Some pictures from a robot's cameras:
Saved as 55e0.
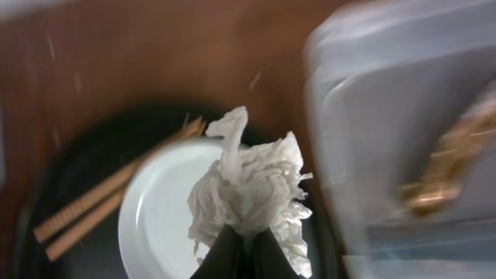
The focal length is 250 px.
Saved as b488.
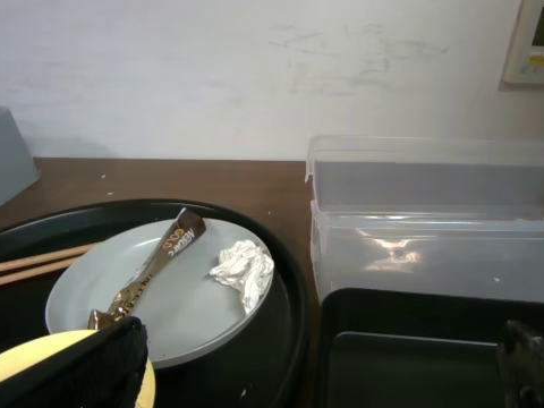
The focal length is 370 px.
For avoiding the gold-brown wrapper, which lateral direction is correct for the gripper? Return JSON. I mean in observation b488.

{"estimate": "right"}

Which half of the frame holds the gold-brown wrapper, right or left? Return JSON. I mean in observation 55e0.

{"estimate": "right"}

